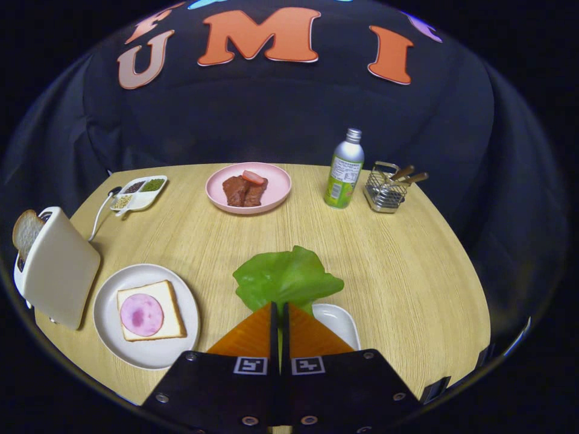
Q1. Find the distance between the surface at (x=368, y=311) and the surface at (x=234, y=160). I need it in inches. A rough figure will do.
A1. 27 inches

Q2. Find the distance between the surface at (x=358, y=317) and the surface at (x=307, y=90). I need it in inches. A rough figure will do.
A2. 26 inches

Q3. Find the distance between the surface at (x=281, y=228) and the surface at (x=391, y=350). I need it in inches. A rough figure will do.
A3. 13 inches

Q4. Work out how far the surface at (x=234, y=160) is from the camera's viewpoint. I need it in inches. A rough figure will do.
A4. 27 inches

